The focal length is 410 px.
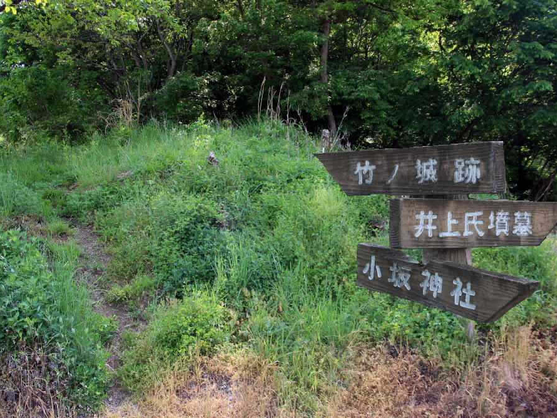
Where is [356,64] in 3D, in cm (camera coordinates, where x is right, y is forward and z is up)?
(195, 1021, 361)

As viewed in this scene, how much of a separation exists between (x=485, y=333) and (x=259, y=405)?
1.90 m

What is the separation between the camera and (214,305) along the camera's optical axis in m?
3.29

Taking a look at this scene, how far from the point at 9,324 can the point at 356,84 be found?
322 inches

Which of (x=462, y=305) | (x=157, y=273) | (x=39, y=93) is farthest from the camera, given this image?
(x=39, y=93)

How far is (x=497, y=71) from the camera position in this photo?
828 centimetres

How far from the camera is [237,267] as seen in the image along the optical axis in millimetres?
3780

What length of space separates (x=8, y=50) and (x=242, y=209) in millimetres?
8430

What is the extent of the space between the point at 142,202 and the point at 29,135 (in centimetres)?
441

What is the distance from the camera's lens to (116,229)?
4.65 m

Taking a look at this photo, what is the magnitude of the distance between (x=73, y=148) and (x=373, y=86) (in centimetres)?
620

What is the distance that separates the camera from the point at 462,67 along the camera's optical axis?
830cm

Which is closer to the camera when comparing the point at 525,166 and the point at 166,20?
the point at 166,20

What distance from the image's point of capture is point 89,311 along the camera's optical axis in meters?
3.29

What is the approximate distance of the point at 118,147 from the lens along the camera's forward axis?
693 cm

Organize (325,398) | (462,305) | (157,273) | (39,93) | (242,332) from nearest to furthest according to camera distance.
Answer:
(462,305)
(325,398)
(242,332)
(157,273)
(39,93)

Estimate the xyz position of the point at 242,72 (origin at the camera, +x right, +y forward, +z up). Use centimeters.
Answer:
(-89, 983, 332)

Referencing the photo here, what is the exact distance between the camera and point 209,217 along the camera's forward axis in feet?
14.9

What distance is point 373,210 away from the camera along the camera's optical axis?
16.3ft

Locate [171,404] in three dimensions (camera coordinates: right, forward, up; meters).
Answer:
(-0.71, 2.67, -1.29)

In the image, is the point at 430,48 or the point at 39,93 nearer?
the point at 39,93

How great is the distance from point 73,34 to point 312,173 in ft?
22.4

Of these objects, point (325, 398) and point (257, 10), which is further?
point (257, 10)
